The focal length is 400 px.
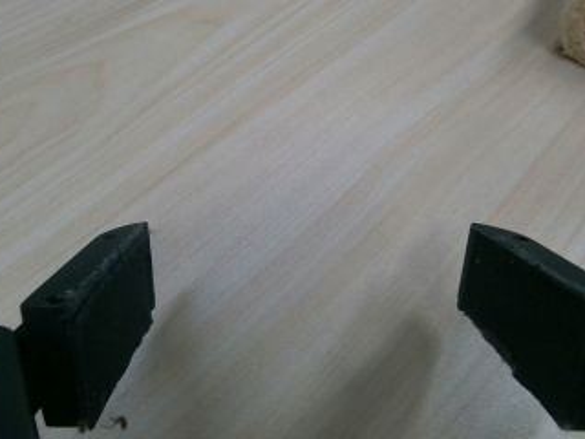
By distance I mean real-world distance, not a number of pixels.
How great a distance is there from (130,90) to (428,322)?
0.434 ft

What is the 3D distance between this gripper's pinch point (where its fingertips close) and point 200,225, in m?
0.04

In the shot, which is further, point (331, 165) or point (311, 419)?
point (331, 165)

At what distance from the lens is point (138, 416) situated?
0.319ft

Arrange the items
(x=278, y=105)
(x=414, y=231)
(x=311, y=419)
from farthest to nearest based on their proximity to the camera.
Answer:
(x=278, y=105) → (x=414, y=231) → (x=311, y=419)

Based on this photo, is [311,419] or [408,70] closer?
[311,419]

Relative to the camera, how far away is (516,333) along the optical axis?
8.0 cm

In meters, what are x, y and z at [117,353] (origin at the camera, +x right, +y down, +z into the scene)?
(-0.033, 0.025, 0.073)

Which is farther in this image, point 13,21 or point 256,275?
point 13,21

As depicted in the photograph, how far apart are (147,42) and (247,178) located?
8.1 centimetres

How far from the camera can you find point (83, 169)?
5.13 inches

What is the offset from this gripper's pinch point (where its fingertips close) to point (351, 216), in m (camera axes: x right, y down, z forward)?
(0.015, -0.007, 0.015)

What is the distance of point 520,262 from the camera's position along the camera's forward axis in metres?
0.08

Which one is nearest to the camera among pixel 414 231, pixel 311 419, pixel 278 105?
pixel 311 419

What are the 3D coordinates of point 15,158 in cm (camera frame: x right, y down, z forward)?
(-9.6, -2.1, 13.1)

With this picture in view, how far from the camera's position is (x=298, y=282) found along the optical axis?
0.12 metres

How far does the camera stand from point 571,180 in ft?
0.46

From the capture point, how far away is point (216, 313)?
111 mm

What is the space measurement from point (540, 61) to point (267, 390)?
0.17 meters

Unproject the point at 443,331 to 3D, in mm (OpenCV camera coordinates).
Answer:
(42, 31, 113)

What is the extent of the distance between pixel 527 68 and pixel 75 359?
0.19 meters

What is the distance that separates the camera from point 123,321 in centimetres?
7.5

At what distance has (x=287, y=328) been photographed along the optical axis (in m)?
0.11

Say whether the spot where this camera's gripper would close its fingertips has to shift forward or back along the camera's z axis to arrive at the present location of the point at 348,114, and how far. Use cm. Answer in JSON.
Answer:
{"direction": "forward", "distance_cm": 3.6}

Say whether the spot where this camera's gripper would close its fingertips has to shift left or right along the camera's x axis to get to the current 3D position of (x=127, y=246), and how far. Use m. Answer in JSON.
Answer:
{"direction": "left", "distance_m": 0.038}

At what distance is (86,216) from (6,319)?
0.119ft

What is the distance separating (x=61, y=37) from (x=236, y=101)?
84 mm
